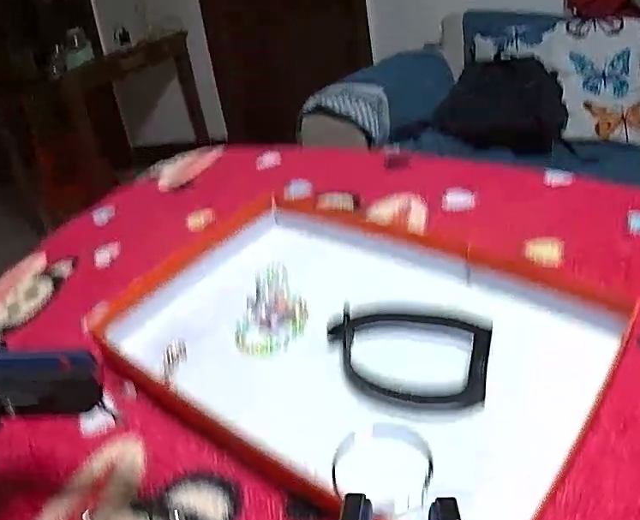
Prompt: Estimate, in the real 3D scene, the distance from the spot at <216, 506> to the spot at <27, 213>. Report lengths in metres.
Response: roughly 3.48 m

Prompt: Is the spot at <132, 8> at a shallower depth than the spot at <631, 441>?
Response: nope

Prompt: Depth reading at the spot at <329, 74>? Report lengths in metres.
Response: 2.32 m, roughly.

